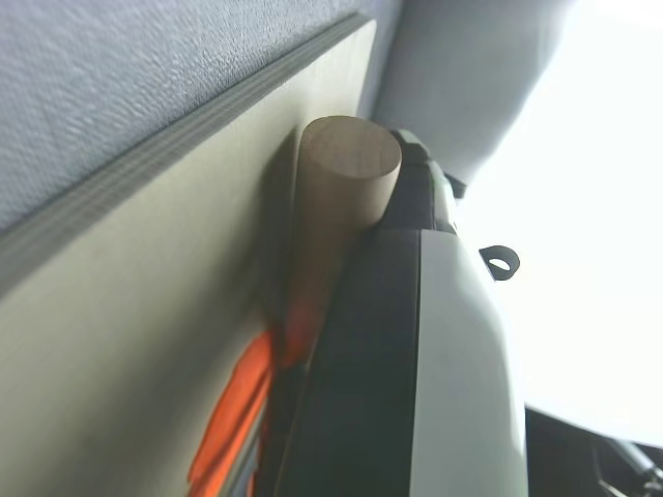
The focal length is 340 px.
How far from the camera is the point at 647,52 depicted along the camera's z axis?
9.41 inches

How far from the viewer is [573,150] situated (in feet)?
0.940

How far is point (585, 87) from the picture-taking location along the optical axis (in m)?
0.258

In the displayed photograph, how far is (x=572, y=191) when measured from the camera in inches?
12.08

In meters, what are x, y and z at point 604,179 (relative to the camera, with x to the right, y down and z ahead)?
(0.218, -0.075, 0.296)

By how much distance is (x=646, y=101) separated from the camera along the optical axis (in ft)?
0.844

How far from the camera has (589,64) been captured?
9.82 inches

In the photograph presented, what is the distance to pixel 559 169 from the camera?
0.298 meters

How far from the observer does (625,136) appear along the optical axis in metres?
0.274

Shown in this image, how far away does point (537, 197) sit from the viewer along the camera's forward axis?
0.315 metres
